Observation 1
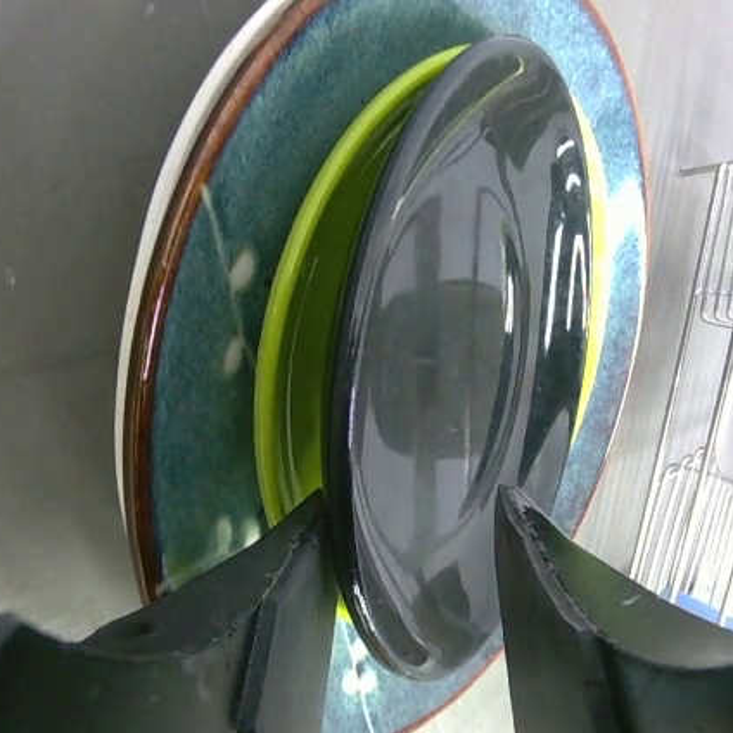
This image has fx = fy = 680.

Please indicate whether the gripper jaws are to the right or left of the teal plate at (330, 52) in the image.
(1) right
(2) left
1

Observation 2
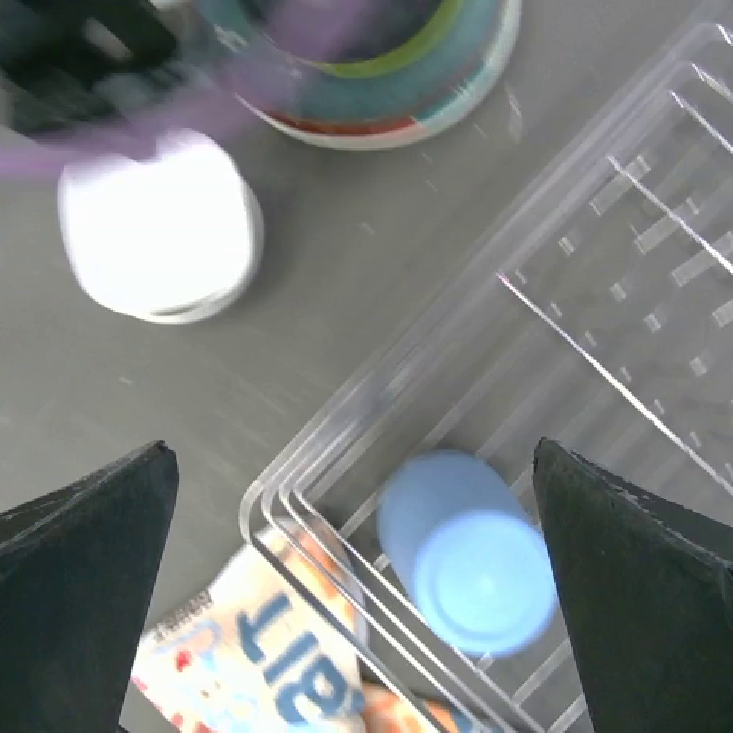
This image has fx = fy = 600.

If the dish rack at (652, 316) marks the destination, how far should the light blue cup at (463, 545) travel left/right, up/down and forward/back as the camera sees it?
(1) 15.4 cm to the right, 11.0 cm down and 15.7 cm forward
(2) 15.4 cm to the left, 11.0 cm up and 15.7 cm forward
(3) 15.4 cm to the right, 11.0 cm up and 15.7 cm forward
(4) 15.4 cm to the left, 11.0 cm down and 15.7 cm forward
3

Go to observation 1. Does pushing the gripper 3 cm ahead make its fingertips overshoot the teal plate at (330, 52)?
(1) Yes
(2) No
2

